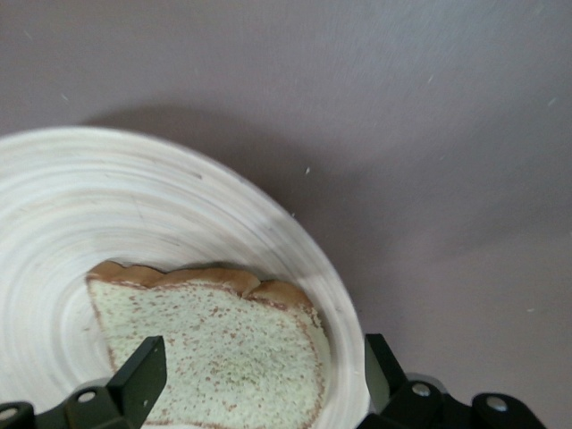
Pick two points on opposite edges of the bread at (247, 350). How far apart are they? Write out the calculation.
True size ≈ 13.8 cm
Endpoints: (106, 342), (329, 355)
Size in the image = √((329 - 106)² + (355 - 342)²) = 223 px
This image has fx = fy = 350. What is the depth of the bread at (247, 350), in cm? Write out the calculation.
Depth = focal length · true size / size in the image = 350 · 13.8 / 223 = 21.7 cm
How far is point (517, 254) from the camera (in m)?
0.210
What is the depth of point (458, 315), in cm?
22.5
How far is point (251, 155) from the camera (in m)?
0.206
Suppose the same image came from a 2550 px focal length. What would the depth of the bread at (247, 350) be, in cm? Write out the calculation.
Depth = focal length · true size / size in the image = 2550 · 13.8 / 223 = 157.8 cm
